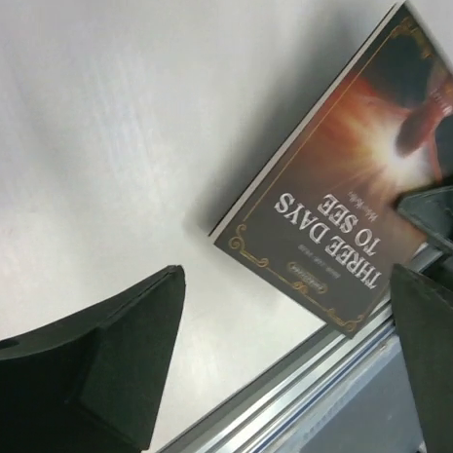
does the tool need to go right to center on the dark book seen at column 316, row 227 Answer: yes
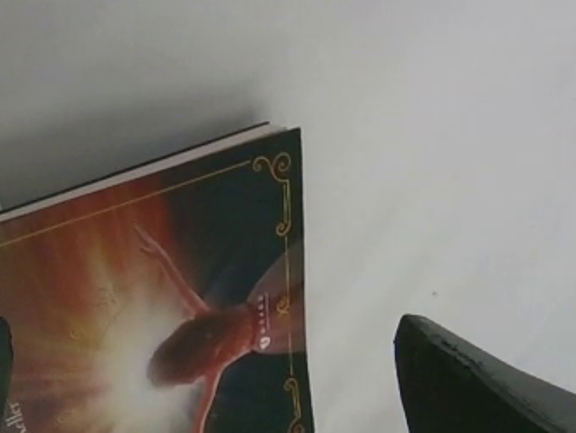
does the tool need to go right to center on the dark book seen at column 144, row 286 Answer: no
